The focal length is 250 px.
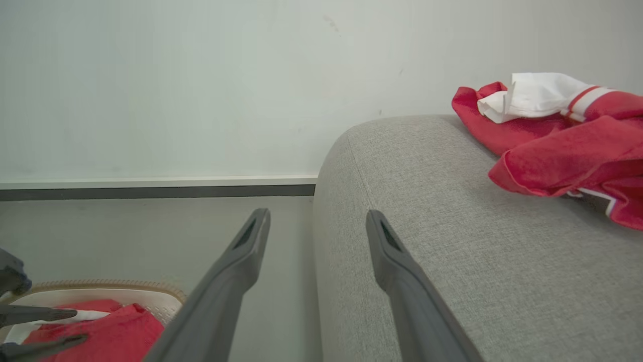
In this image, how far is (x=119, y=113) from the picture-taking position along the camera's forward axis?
0.537 metres

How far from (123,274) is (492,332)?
63.8cm

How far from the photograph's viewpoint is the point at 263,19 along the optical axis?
0.450 meters

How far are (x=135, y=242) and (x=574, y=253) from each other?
2.409 feet

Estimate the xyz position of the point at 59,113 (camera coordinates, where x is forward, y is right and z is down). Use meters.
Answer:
(0.521, -0.589, -0.197)

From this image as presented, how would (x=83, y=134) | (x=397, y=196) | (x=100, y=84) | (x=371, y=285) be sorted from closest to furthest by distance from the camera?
(x=371, y=285) → (x=397, y=196) → (x=100, y=84) → (x=83, y=134)

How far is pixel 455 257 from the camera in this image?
165 millimetres

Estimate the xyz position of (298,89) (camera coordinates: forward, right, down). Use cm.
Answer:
(53.5, -4.7, -24.4)

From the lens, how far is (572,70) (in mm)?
533

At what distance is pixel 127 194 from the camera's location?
2.197ft

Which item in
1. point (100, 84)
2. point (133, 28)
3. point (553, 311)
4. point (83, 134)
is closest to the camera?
point (553, 311)

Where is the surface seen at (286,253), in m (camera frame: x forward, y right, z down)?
(0.575, -0.079, 0.124)

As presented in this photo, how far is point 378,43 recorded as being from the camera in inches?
19.21

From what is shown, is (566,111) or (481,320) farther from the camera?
(566,111)

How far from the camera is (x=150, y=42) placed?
45.7 cm

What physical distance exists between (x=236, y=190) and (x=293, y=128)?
0.249 m

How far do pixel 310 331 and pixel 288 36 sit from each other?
0.562 m

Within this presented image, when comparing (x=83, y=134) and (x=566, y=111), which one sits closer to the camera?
(x=566, y=111)

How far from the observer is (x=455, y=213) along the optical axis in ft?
0.622

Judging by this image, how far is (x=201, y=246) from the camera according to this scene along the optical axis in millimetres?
573

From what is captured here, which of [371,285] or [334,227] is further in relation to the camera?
[334,227]

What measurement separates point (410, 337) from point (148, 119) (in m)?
0.679

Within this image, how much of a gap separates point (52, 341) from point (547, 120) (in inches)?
23.44
